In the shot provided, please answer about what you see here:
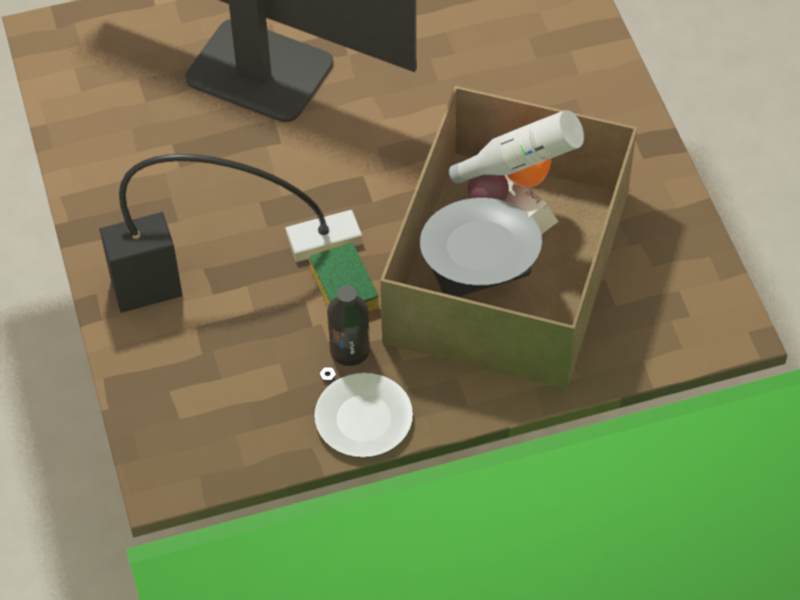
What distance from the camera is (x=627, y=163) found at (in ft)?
10.311

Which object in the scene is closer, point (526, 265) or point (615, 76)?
point (526, 265)

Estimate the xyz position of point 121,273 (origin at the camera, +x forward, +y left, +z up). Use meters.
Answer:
(3.084, 0.431, 0.041)

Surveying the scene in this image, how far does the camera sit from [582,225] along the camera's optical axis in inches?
128.13

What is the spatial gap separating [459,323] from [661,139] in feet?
1.887

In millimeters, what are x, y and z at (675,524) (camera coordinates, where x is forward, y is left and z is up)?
(2676, -370, -301)

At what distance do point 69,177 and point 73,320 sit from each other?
0.873 metres

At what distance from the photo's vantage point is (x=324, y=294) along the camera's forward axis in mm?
3163

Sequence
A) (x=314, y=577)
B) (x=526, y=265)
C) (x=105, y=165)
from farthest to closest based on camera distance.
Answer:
(x=105, y=165), (x=526, y=265), (x=314, y=577)

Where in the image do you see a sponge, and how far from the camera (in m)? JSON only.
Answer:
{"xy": [343, 273], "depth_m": 3.164}

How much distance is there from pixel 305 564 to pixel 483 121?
1.038 metres

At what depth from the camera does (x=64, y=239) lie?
325.2 centimetres

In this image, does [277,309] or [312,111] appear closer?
[277,309]

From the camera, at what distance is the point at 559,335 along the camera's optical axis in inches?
116.75

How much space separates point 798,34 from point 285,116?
1664 mm

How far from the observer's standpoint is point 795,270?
4.208 meters

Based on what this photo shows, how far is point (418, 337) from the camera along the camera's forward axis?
10.127ft

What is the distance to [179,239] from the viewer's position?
3.250m
